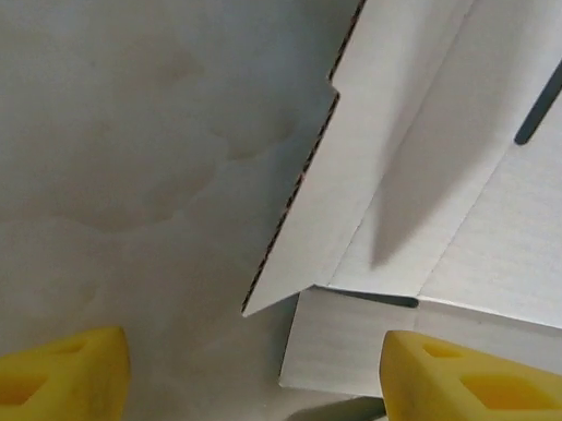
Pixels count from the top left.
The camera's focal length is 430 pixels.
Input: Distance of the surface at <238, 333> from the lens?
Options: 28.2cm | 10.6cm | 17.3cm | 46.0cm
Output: 10.6cm
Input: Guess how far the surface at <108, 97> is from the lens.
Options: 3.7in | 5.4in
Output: 3.7in
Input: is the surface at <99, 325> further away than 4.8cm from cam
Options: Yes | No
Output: Yes
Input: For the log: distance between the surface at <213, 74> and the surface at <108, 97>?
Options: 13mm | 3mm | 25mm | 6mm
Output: 25mm
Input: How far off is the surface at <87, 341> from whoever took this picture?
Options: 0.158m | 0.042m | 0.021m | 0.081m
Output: 0.081m
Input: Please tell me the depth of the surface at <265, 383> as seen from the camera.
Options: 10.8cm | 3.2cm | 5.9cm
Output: 10.8cm
